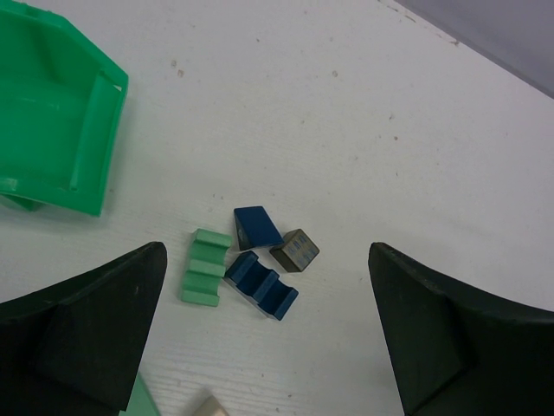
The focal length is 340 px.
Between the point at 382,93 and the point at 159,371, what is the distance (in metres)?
0.39

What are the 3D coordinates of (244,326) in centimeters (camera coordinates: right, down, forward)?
(-3.4, 10.5, 30.6)

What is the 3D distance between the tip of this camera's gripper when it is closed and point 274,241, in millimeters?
145

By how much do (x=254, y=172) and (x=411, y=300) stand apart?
0.26 metres

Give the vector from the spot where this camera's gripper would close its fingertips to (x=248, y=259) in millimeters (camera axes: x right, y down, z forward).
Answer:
(-20, 17, 140)

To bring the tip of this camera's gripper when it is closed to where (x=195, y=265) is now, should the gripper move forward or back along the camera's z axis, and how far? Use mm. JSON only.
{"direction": "forward", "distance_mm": 123}

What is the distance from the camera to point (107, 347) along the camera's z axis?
4.00 inches

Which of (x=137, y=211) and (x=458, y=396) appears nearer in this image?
(x=458, y=396)

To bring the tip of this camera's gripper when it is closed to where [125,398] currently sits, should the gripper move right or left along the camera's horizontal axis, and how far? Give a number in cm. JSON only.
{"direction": "left", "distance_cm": 4.5}

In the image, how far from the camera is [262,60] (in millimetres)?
368

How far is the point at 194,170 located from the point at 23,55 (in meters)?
0.15

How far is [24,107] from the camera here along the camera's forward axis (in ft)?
0.88

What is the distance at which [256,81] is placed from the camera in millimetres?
360

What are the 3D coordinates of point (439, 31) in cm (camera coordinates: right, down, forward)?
(23.4, -26.7, 49.9)

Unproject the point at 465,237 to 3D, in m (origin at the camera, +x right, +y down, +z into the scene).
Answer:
(0.241, 0.035, 0.442)

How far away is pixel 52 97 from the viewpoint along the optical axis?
27.8 centimetres

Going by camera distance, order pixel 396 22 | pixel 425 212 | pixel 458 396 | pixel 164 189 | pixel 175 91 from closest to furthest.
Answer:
pixel 458 396, pixel 164 189, pixel 175 91, pixel 425 212, pixel 396 22

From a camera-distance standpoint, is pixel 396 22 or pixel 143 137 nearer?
pixel 143 137

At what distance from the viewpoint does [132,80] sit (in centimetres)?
30.9

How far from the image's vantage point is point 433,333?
0.09 m

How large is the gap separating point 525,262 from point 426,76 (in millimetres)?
303

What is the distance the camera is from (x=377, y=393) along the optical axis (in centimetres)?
35.1

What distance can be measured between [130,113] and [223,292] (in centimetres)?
18.2

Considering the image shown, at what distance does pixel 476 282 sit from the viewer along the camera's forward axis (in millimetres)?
438

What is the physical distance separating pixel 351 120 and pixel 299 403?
0.31 m

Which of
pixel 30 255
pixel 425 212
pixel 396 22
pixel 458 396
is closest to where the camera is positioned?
pixel 458 396

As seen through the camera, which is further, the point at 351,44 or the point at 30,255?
the point at 351,44
